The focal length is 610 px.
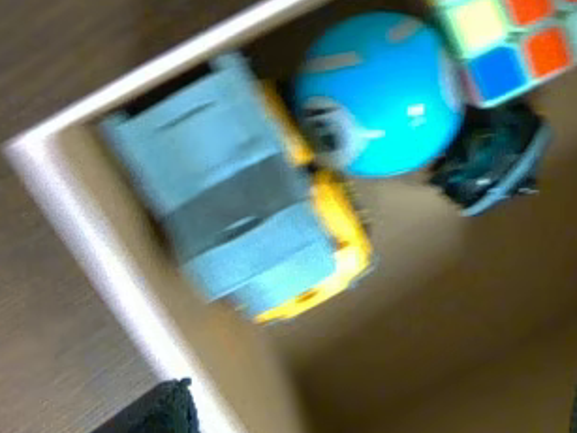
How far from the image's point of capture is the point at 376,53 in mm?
196

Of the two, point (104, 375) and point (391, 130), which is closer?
point (391, 130)

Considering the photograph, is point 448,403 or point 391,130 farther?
point 448,403

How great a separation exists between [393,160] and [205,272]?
7.3cm

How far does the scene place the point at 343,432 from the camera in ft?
0.99

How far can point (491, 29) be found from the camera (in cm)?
19.7

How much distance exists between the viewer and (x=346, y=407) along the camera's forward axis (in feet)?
0.98

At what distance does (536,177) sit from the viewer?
0.27 meters

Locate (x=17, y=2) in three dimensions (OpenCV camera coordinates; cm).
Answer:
(-10.7, -8.6, 26.1)

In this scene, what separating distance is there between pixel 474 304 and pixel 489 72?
0.12 m

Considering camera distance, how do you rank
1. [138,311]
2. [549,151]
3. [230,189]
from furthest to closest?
[549,151] → [230,189] → [138,311]

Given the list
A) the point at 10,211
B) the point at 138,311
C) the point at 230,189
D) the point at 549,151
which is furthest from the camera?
the point at 10,211

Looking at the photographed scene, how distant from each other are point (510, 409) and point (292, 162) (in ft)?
0.47

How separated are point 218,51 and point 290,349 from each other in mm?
148

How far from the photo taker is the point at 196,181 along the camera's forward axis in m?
0.21

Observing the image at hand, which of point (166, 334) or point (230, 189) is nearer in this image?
point (166, 334)

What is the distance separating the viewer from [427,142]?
0.21 meters

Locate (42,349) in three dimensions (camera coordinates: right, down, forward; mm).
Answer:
(-110, 60, 301)

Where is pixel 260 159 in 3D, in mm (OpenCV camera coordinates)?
(-9, -19, 206)

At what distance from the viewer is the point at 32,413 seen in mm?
310

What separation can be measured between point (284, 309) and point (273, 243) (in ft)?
0.16

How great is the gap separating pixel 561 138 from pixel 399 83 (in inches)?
4.28

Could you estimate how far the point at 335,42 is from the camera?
0.20 metres
